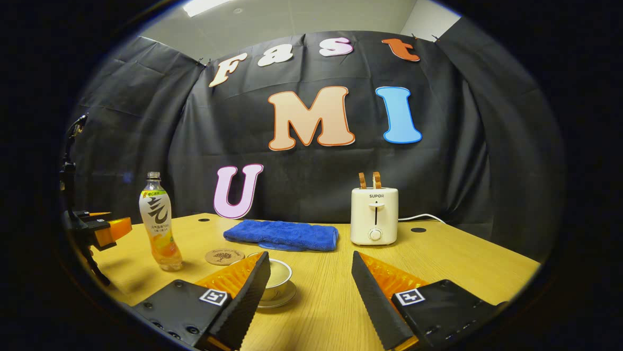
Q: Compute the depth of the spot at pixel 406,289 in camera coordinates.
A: Somewhere near 7 cm.
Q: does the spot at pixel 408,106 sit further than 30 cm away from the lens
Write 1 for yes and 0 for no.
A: 1
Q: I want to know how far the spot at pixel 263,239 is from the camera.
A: Close to 44 cm.
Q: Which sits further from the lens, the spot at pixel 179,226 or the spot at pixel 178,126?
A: My answer is the spot at pixel 178,126.
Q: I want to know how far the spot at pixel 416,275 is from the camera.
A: 22 cm or so.
